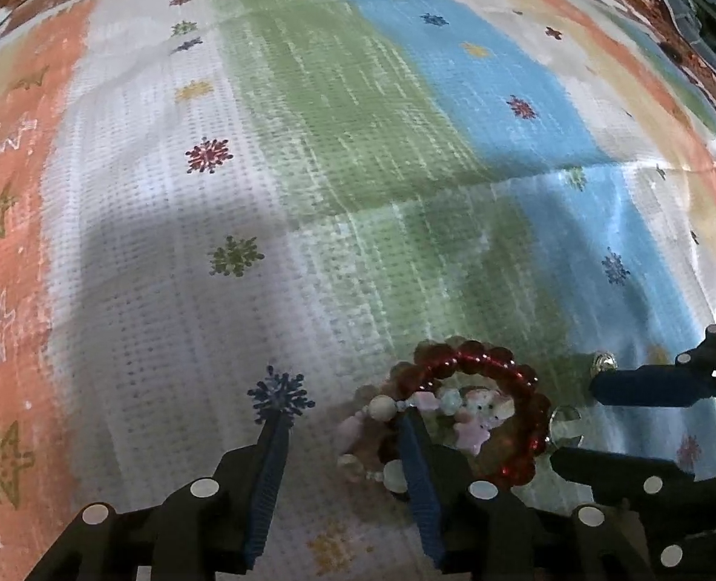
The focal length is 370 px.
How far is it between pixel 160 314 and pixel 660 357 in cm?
25.0

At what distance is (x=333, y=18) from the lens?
0.735ft

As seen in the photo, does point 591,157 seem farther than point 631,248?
Yes

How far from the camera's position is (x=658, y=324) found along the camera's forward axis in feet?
0.538

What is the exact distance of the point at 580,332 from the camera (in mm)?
154

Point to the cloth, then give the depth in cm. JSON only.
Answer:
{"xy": [335, 173], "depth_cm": 16.4}

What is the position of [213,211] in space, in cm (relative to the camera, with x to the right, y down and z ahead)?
(-6.1, -3.5, 14.8)

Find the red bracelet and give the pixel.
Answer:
(511, 373)

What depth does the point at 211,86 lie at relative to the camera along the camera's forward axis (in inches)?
7.05

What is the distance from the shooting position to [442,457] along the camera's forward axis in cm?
8.7

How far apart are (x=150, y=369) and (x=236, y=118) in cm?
12.9

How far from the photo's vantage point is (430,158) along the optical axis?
0.577ft

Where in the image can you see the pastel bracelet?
[456,409]

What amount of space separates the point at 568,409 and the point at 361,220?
0.405 feet

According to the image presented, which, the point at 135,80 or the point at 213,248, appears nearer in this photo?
the point at 213,248

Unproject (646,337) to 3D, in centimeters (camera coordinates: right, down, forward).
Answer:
(16.0, 2.1, 16.0)

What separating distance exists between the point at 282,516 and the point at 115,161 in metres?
0.180

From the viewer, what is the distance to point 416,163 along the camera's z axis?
17.3cm

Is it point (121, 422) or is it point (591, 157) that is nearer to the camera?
point (121, 422)

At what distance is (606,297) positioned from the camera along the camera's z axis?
16.5cm
